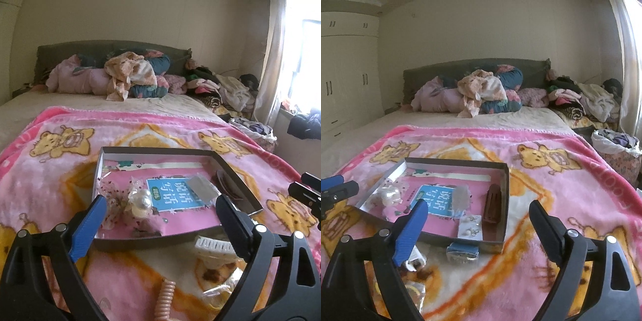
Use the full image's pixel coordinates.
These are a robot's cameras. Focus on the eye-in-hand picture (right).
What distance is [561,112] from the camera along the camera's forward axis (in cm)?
131.7

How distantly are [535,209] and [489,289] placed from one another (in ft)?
0.47

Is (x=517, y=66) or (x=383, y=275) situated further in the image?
(x=517, y=66)

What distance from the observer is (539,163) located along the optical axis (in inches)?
17.13

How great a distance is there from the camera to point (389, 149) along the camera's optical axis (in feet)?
1.85

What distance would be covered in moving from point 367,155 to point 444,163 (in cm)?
39.9

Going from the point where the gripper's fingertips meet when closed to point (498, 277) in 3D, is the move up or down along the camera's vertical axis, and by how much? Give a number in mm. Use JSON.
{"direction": "down", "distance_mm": 124}

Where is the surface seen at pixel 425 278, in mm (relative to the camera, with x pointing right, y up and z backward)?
(-80, -169, -156)

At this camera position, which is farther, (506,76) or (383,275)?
(506,76)

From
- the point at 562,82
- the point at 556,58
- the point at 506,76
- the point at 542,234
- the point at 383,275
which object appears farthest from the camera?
the point at 556,58

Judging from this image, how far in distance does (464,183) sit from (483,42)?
219.4cm

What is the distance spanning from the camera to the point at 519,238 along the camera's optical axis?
0.726 ft

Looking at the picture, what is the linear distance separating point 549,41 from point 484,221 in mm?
2389

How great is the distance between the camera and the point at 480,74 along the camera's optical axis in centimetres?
113.4

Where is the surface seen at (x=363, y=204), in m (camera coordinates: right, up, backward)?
(-0.258, -0.095, -0.246)

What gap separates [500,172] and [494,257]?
0.727 ft

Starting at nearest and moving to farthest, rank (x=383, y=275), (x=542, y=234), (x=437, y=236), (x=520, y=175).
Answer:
(x=383, y=275), (x=542, y=234), (x=437, y=236), (x=520, y=175)

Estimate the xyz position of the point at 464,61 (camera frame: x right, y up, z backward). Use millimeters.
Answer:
(-234, 1387, -1797)

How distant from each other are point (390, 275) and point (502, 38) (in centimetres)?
240.4

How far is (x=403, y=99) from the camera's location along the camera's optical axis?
6.813 ft

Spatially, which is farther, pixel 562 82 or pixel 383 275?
pixel 562 82

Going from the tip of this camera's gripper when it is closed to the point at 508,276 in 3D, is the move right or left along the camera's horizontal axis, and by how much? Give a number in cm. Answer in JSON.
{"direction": "right", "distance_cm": 4.0}

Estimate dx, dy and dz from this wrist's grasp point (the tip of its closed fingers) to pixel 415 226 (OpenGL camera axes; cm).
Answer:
(-4.3, -0.6, 4.2)

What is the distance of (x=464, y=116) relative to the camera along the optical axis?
107.0cm

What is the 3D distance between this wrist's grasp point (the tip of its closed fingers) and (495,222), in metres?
0.15

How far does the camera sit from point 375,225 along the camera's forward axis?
228mm

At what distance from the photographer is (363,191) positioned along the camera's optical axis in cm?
31.9
